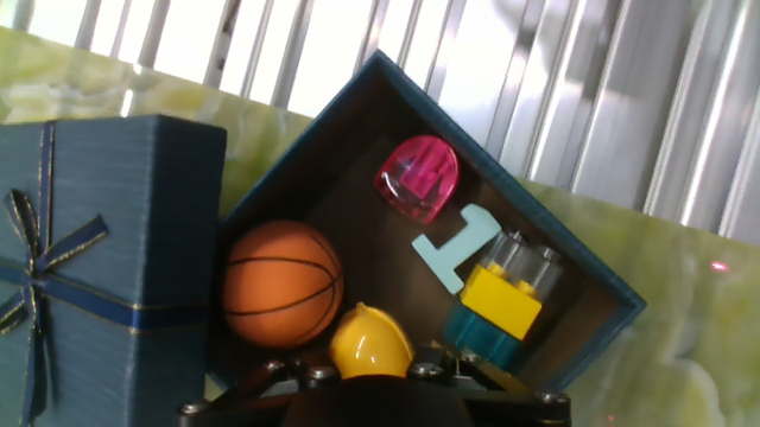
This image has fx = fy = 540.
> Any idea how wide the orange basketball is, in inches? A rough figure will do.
Close to 2 inches.
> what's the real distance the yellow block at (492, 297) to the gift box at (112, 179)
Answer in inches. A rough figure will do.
Around 7 inches, point to point.
